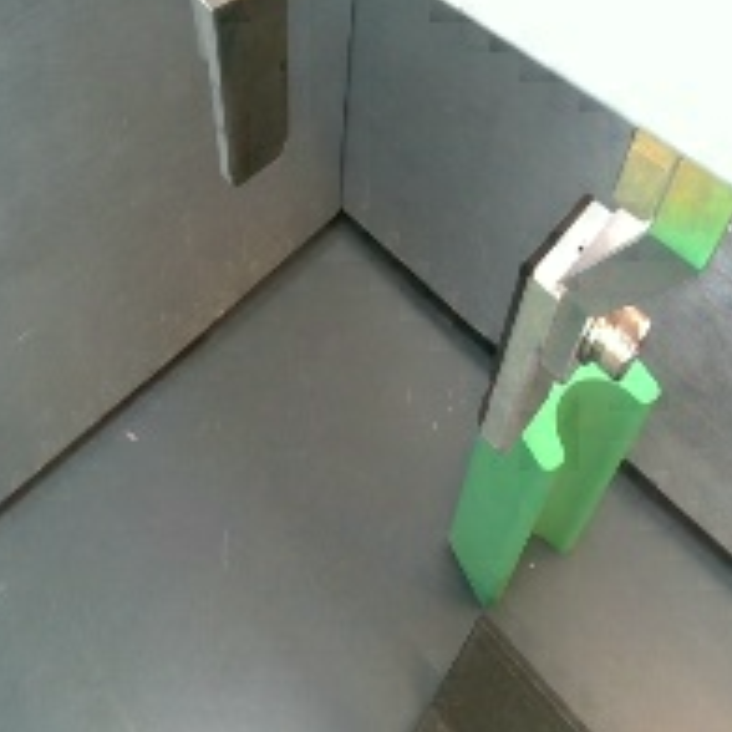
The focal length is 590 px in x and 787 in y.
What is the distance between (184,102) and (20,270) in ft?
0.39

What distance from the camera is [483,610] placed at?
0.29 meters

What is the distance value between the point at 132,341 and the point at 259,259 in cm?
8.9

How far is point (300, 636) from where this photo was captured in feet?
0.91

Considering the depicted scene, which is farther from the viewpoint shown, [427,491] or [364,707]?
[427,491]

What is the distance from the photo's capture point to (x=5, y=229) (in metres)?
0.29

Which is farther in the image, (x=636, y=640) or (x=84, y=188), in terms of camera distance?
(x=84, y=188)

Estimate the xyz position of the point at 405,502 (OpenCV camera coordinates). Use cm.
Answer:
(2.1, 5.5, 31.5)

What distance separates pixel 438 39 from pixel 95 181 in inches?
8.75

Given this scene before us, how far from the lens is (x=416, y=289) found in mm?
389

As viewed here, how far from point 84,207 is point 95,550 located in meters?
0.14

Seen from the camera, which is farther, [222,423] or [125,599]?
[222,423]

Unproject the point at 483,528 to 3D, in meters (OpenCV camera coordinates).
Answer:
(0.052, 0.055, 0.265)

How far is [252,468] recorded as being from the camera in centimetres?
31.9

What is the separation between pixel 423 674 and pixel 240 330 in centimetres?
18.8

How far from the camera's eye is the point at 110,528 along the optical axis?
0.30 m

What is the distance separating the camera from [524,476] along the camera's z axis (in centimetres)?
22.3

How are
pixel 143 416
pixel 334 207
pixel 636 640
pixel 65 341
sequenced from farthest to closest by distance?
pixel 334 207, pixel 143 416, pixel 65 341, pixel 636 640

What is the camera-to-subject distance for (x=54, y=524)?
29.7cm

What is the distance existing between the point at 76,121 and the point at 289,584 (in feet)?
0.72

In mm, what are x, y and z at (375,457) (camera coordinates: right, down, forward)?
(5, 38, 327)

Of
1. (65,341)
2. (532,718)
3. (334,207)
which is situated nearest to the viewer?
(532,718)

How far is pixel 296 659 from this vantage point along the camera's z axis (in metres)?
0.27
